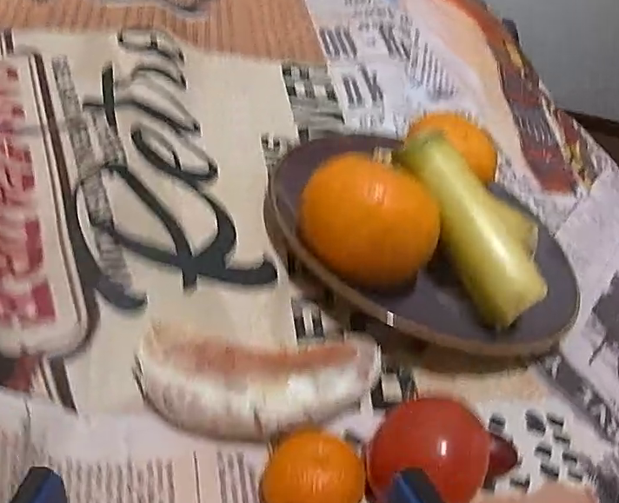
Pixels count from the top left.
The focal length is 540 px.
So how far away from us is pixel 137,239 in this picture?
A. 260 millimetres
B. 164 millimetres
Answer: A
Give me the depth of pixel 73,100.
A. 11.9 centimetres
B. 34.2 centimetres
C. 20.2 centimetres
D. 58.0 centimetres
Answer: B
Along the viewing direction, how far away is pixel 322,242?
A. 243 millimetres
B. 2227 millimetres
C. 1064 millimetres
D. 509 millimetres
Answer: A
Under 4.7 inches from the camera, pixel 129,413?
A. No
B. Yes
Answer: A
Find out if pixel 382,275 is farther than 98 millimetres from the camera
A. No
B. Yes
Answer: B
